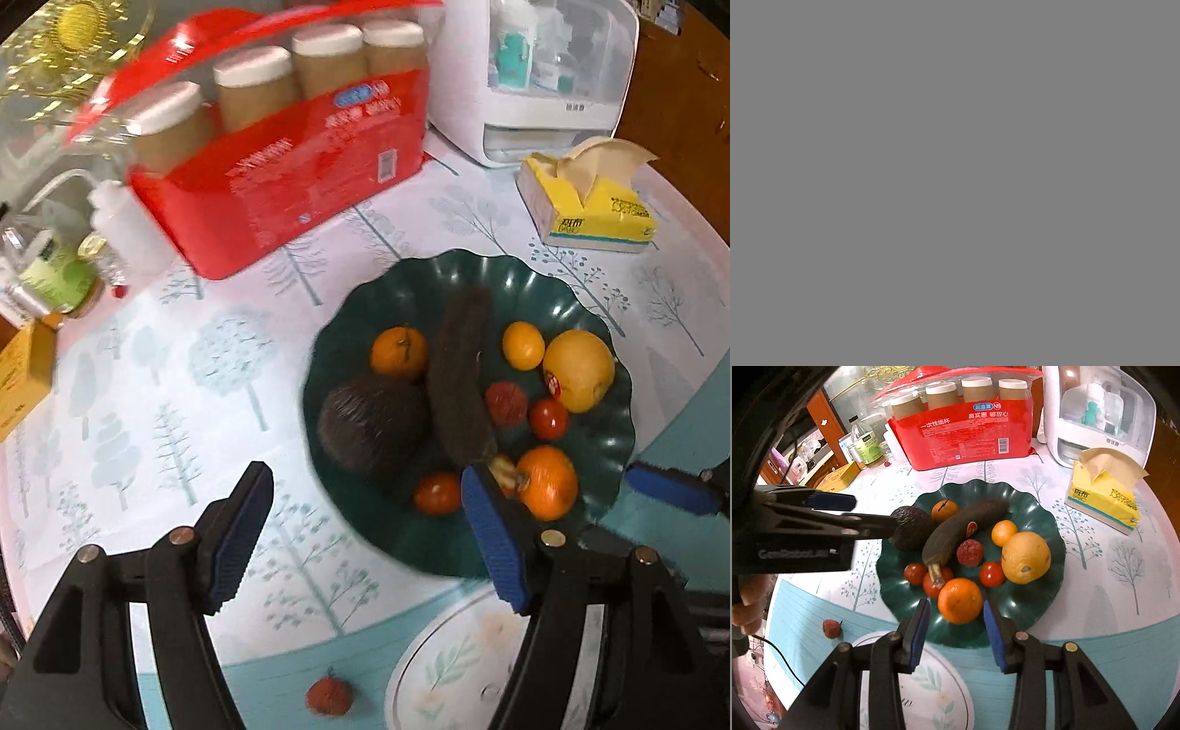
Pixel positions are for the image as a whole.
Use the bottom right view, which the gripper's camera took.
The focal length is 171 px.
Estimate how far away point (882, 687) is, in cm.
4.6
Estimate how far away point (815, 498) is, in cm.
11.3
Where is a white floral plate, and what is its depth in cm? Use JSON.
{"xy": [933, 688], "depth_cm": 14.8}
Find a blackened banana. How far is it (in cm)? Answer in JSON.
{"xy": [964, 528], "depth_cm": 20.1}
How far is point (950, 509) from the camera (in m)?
0.222
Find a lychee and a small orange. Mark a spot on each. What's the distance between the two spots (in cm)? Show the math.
Lychee: at (969, 553), depth ≈ 18.5 cm
Small orange: at (960, 600), depth ≈ 15.1 cm
Difference in the image plane ≈ 4.5 cm
Depth difference = 18.5 − 15.1 = 3.4 cm
Straight-line distance = √(difference in the image plane² + depth difference²) = √(4.5² + 3.4²) = 5.6 cm
